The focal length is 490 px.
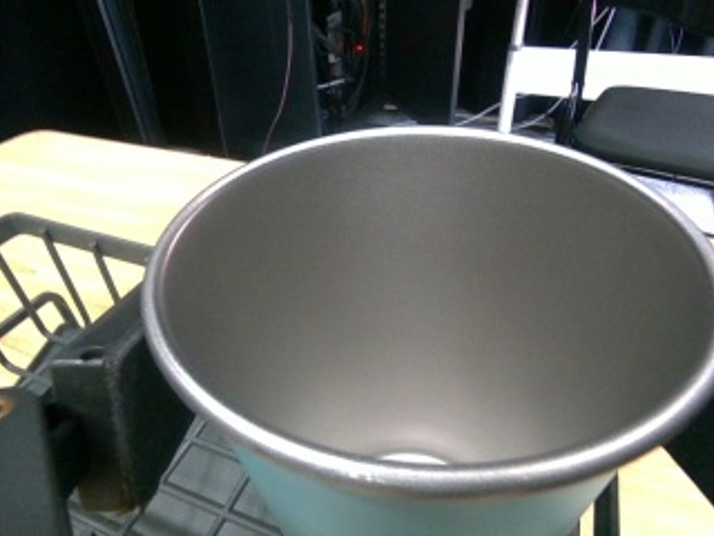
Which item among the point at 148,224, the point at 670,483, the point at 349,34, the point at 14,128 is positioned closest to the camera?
the point at 670,483

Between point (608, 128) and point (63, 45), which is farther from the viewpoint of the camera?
point (63, 45)

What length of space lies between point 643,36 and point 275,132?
1316 mm

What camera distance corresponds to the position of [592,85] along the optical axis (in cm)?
157.5

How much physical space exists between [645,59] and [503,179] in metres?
1.727

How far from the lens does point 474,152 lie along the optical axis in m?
0.106

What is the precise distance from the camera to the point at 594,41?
167.4 centimetres

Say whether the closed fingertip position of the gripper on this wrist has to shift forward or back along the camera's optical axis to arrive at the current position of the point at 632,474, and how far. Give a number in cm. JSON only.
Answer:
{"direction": "forward", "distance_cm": 9.6}

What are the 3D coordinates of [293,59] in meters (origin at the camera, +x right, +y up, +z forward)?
(-0.179, 0.589, 1.365)

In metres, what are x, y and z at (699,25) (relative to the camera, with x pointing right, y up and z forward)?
(0.531, 0.376, 0.744)

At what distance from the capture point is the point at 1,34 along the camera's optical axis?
3.679ft

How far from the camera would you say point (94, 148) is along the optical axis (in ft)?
1.653

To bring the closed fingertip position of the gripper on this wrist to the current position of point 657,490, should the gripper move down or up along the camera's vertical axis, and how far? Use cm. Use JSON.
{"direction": "down", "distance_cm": 8.7}

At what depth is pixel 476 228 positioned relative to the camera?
112 mm

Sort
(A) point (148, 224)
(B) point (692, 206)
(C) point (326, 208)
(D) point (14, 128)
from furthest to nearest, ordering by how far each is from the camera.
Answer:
1. (B) point (692, 206)
2. (D) point (14, 128)
3. (A) point (148, 224)
4. (C) point (326, 208)

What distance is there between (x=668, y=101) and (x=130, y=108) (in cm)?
132.5

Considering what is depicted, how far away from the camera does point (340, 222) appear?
0.112 meters

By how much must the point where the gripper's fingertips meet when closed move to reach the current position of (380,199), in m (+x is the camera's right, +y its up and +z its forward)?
(-0.004, 0.022, 0.001)

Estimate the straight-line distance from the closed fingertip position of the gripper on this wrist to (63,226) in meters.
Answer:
0.150

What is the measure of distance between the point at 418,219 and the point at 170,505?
14.7 cm

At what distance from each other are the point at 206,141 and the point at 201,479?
53.14 inches

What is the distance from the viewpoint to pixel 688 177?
830 mm

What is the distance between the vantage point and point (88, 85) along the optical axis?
1.321 metres

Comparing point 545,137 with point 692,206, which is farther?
point 545,137

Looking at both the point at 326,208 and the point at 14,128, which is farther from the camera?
the point at 14,128

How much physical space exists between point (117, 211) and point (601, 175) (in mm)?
395

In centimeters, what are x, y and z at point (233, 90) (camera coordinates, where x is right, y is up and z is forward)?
(-33.0, 47.3, 129.1)
